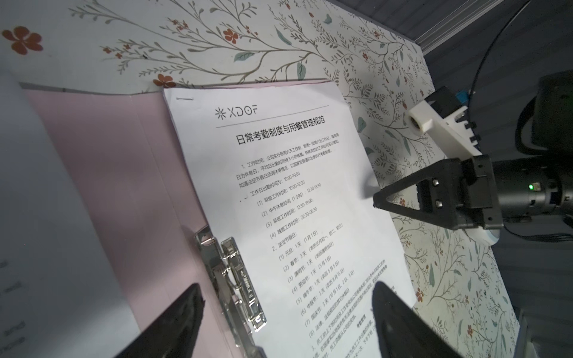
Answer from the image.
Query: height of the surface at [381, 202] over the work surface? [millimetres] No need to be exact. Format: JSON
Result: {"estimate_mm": 30}
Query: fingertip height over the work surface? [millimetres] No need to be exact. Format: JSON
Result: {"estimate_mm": 78}
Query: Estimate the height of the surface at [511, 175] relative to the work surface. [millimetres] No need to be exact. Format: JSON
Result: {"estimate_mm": 128}
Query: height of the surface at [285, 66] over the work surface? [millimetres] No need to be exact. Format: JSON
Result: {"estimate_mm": 0}
